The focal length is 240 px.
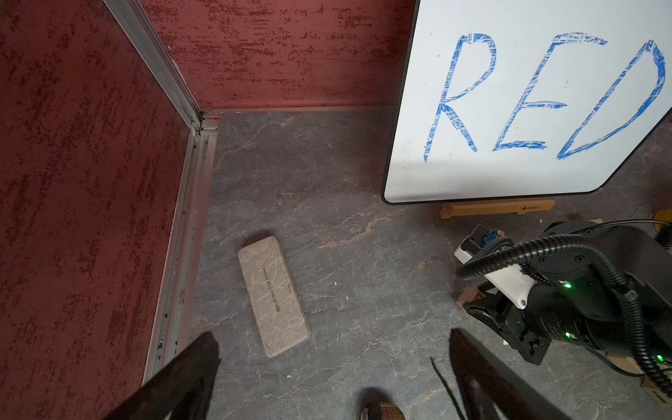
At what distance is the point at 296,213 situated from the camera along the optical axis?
0.45 meters

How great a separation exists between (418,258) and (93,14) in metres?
0.60

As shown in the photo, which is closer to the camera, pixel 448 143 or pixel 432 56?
pixel 432 56

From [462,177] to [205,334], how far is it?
40.4cm

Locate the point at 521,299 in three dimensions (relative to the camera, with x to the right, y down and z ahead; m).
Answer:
(0.217, 0.099, 0.272)

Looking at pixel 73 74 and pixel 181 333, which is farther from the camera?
pixel 181 333

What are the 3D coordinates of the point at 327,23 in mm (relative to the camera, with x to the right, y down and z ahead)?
(-11, -307, 418)

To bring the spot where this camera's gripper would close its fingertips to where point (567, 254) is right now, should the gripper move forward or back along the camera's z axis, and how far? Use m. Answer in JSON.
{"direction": "forward", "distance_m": 0.101}

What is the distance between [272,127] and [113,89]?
259 mm

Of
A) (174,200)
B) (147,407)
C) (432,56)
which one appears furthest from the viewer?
(174,200)

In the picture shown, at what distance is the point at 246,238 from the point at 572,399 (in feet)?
1.86

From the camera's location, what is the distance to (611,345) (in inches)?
8.28

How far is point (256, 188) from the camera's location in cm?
46.4

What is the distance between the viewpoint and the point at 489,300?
30.8cm

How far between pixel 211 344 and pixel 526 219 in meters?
0.57

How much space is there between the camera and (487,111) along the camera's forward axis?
0.32 m

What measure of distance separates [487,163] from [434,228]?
138 mm

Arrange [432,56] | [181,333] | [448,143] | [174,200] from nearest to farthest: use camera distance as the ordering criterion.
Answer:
[432,56] → [448,143] → [181,333] → [174,200]

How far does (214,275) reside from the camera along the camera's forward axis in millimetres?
397

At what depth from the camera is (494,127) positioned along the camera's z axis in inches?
13.22

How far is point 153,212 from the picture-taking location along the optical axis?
0.42 m

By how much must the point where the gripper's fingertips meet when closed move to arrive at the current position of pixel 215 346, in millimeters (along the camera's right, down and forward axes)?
(-49, 4, 3)

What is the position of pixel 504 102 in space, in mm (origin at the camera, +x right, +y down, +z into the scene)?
(228, -132, 314)

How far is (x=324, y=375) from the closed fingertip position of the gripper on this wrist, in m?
0.32

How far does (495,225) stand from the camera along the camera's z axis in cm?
46.0

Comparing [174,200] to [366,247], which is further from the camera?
[174,200]

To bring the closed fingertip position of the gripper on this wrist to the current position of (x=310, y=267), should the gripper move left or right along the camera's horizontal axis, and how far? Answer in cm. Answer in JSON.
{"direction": "left", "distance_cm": 3.9}
